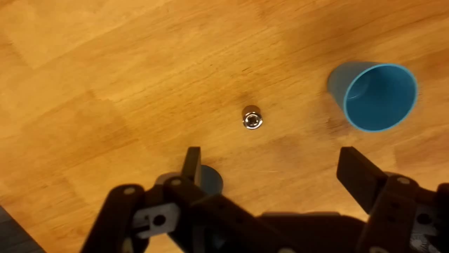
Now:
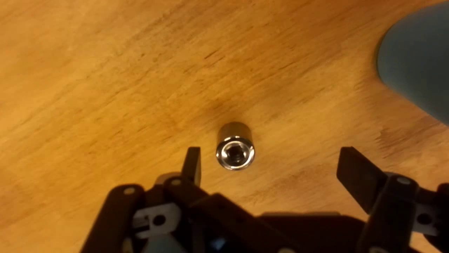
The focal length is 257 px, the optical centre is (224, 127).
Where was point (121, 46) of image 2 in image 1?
[200, 59]
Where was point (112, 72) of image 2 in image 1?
[193, 71]
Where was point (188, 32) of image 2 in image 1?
[236, 57]
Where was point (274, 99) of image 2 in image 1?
[275, 96]
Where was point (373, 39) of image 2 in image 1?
[327, 72]
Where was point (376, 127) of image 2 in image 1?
[326, 117]
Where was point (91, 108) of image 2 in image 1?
[177, 89]
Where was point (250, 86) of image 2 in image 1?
[263, 88]
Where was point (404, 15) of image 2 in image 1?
[343, 62]
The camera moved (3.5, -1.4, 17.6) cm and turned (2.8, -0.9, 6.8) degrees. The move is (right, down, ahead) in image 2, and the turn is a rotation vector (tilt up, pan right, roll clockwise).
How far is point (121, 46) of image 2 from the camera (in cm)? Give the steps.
Match in image 1: (200, 59)
Lens distortion: small
Without the rotation = (200, 59) rotated by (-2.8, 0.9, -6.8) degrees = (197, 75)
Shift in x = 197 - 121 = 76 px
Pixels from centre = 197 - 224 = -27 px
Depth = (focal length × move right - pixels from centre × move ahead) / shift = (257 × 3.5 - (-27) × 17.6) / 76 = (899.5 - (-475.2)) / 76 = 1374.7 / 76 = 18.1 cm
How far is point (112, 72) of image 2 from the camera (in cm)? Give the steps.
Match in image 1: (193, 71)
Lens distortion: small
Without the rotation = (193, 71) rotated by (-2.8, 0.9, -6.8) degrees = (192, 88)
Shift in x = 192 - 112 = 80 px
Pixels from centre = 192 - 224 = -32 px
Depth = (focal length × move right - pixels from centre × move ahead) / shift = (257 × 3.5 - (-32) × 17.6) / 80 = (899.5 - (-563.2)) / 80 = 1462.7 / 80 = 18.3 cm
